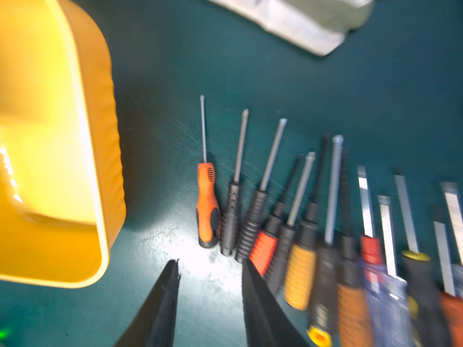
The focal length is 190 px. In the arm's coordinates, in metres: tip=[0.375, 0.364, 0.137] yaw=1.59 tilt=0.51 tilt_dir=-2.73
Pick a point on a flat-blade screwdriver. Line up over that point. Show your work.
Flat-blade screwdriver: pixel (252, 222)
Going straight down, the gripper lands at: (227, 220)
Offset right in the picture ≈ 0.025 m
Offset up in the picture ≈ 0.001 m
Picture right, in the arm's axes = (cos(yaw), sin(yaw)) = (cos(1.59), sin(1.59)) = (-0.019, 1.000)
Picture up, in the arm's axes = (-sin(yaw), cos(yaw)) = (-1.000, -0.019)
Move = offset right × picture right + offset up × picture up = 0.025 × (-0.019, 1.000) + 0.001 × (-1.000, -0.019) = (-0.001, 0.025) m
Target = tip + move = (0.375, 0.364) + (-0.001, 0.025) = (0.374, 0.389) m
Length of the move = √((-0.001)² + 0.025²) = 0.025 m
Already lined up (within 0.02 m)? 0.025 ≥ 0.02, so no
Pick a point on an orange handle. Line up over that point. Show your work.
Orange handle: pixel (208, 213)
Going straight down, the gripper lands at: (227, 220)
Offset right in the picture ≈ -0.020 m
Offset up in the picture ≈ 0.007 m
Picture right, in the arm's axes = (cos(yaw), sin(yaw)) = (cos(1.59), sin(1.59)) = (-0.019, 1.000)
Picture up, in the arm's axes = (-sin(yaw), cos(yaw)) = (-1.000, -0.019)
Move = offset right × picture right + offset up × picture up = -0.020 × (-0.019, 1.000) + 0.007 × (-1.000, -0.019) = (-0.007, -0.020) m
Target = tip + move = (0.375, 0.364) + (-0.007, -0.020) = (0.368, 0.344) m
Length of the move = √((-0.007)² + (-0.020)²) = 0.021 m
Already lined up (within 0.02 m)? 0.021 ≥ 0.02, so no
